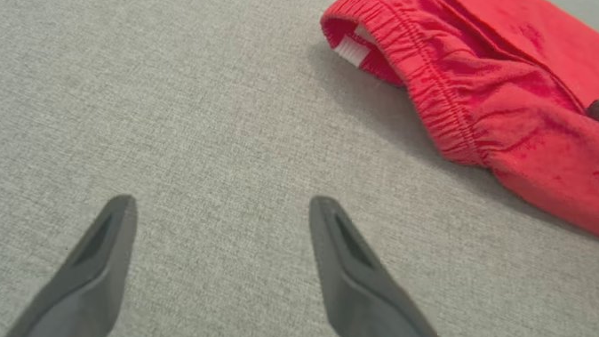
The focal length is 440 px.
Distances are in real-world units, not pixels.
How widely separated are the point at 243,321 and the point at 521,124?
0.150 metres

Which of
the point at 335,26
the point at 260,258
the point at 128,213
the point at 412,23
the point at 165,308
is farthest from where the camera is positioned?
the point at 335,26

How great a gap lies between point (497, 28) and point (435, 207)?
9.4 centimetres

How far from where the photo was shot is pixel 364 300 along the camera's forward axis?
3.11 inches

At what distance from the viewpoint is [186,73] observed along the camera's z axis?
0.737 feet

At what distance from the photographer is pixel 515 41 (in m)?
0.233

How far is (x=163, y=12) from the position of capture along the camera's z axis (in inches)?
10.19

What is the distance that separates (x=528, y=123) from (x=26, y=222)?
216mm

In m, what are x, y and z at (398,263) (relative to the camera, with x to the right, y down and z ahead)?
(0.041, 0.039, 0.187)

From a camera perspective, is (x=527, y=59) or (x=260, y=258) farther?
(x=527, y=59)

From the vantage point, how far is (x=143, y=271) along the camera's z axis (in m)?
0.151

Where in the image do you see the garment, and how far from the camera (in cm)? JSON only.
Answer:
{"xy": [494, 57], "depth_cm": 23.2}

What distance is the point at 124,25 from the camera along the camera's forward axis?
0.239 meters

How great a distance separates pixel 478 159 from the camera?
0.735ft

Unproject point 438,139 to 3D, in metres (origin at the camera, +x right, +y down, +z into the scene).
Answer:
(0.066, -0.014, 0.223)

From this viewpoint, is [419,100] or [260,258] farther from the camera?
[419,100]

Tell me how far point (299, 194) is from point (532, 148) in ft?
0.345

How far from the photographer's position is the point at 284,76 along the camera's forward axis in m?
0.247
